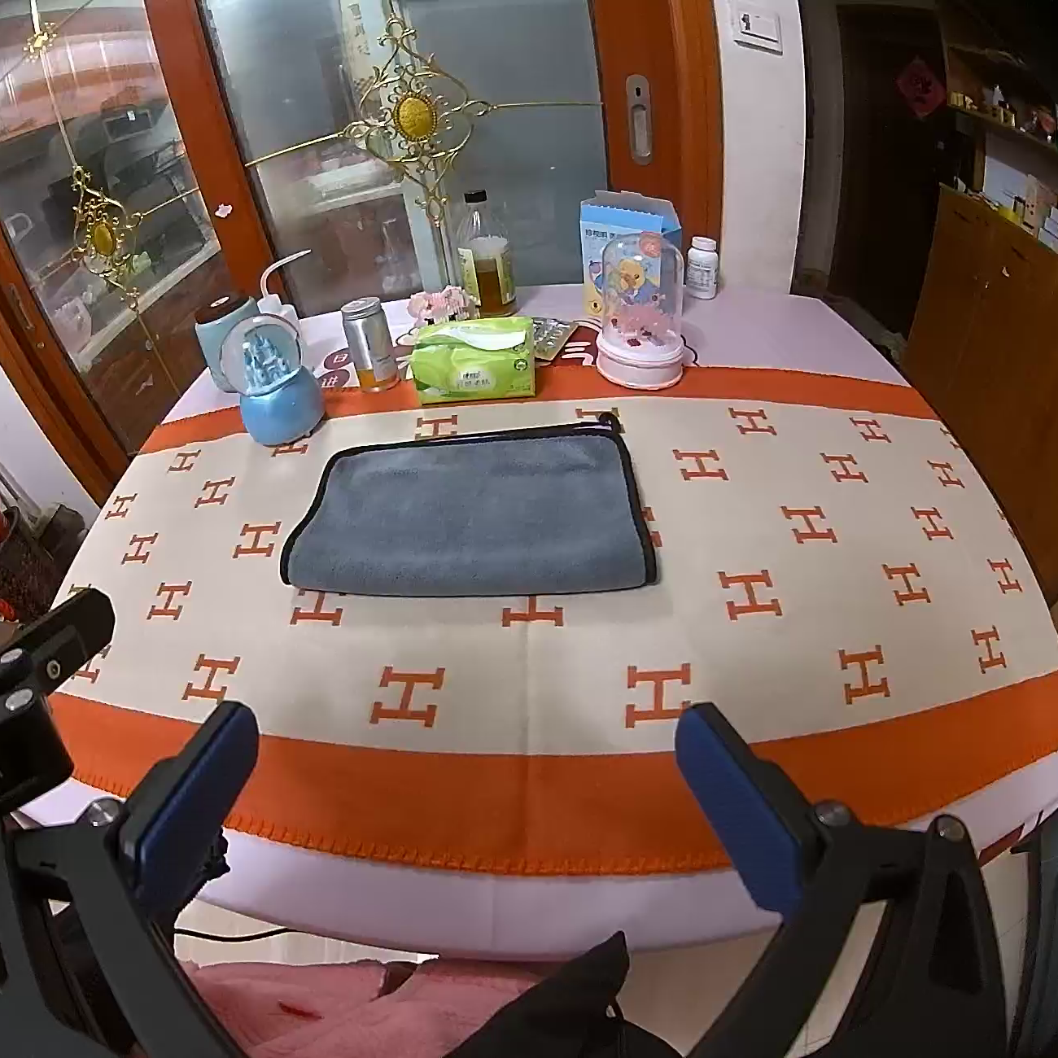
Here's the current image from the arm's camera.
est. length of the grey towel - 29.4 cm
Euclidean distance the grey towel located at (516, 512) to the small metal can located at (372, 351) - 29.3 cm
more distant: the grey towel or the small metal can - The small metal can
